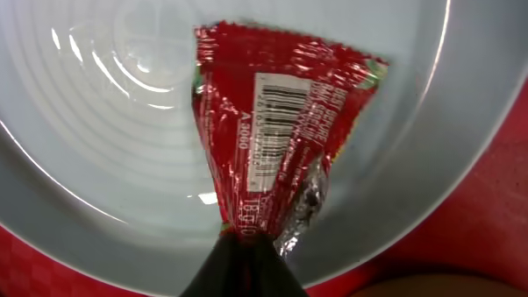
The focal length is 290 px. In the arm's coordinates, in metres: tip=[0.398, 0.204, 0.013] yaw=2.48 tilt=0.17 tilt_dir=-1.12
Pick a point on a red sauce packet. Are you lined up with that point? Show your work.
Red sauce packet: at (273, 131)
Spot straight below the gripper: (250, 216)
Offset right in the image ≈ 0.008 m
Offset up in the image ≈ 0.039 m
Image right, in the arm's axes = (cos(yaw), sin(yaw)) = (cos(2.48), sin(2.48)) = (-0.789, 0.614)
Image up, in the arm's axes = (-sin(yaw), cos(yaw)) = (-0.614, -0.789)
Move = offset right · image right + offset up · image up = 0.008 · (-0.789, 0.614) + 0.039 · (-0.614, -0.789) = (-0.030, -0.026) m
Goal = tip + move = (0.398, 0.204) + (-0.030, -0.026) = (0.368, 0.178) m
Distance to move = √((-0.030)² + (-0.026)²) = 0.040 m
Lined up (within 0.02 m)? 0.040 ≥ 0.02, so no
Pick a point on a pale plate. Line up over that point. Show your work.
Pale plate: at (82, 157)
Spot straight below the gripper: (250, 216)
Offset right in the image ≈ -0.068 m
Offset up in the image ≈ 0.019 m
Image right, in the arm's axes = (cos(yaw), sin(yaw)) = (cos(2.48), sin(2.48)) = (-0.789, 0.614)
Image up, in the arm's axes = (-sin(yaw), cos(yaw)) = (-0.614, -0.789)
Move = offset right · image right + offset up · image up = -0.068 · (-0.789, 0.614) + 0.019 · (-0.614, -0.789) = (0.042, -0.057) m
Goal = tip + move = (0.398, 0.204) + (0.042, -0.057) = (0.440, 0.147) m
Distance to move = √(0.042² + (-0.057)²) = 0.071 m
Lined up already (within 0.02 m)? 0.071 ≥ 0.02, so no
